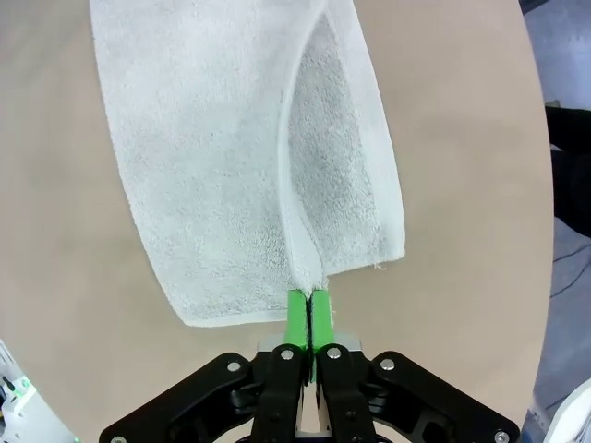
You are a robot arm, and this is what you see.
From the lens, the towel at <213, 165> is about 21 cm away.
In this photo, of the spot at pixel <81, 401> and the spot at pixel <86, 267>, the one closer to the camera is the spot at pixel <86, 267>.
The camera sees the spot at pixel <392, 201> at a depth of 22 cm.
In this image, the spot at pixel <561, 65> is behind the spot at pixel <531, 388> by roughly 61 cm.
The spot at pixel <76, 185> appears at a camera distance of 22 cm.
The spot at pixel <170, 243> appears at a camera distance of 23 cm.
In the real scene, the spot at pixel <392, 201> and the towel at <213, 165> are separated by 12 cm, point to point.
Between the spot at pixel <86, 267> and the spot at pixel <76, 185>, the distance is 7 cm.
